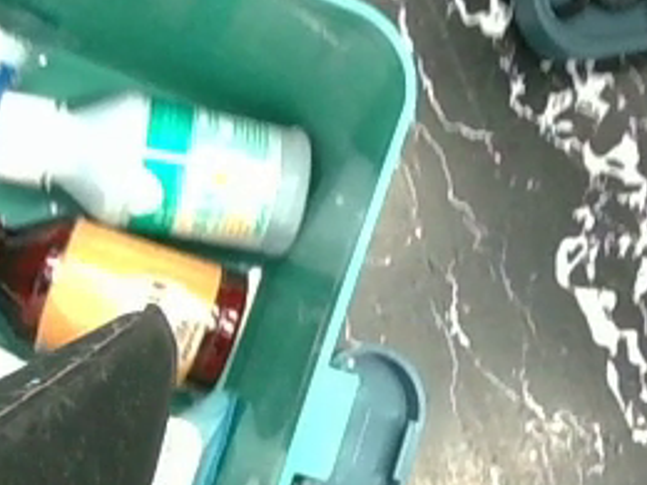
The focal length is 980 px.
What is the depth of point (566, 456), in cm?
39.9
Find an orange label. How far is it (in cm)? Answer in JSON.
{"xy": [113, 272], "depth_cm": 30.1}
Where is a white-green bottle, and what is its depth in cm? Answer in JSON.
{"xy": [162, 167], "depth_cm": 31.1}
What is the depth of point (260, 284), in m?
0.350
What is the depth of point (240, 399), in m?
0.320
